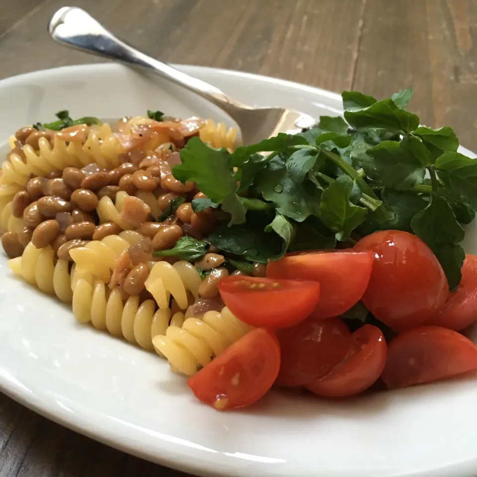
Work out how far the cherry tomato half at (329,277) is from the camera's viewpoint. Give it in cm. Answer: 20.6 centimetres
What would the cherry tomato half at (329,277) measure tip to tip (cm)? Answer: 2.8 centimetres
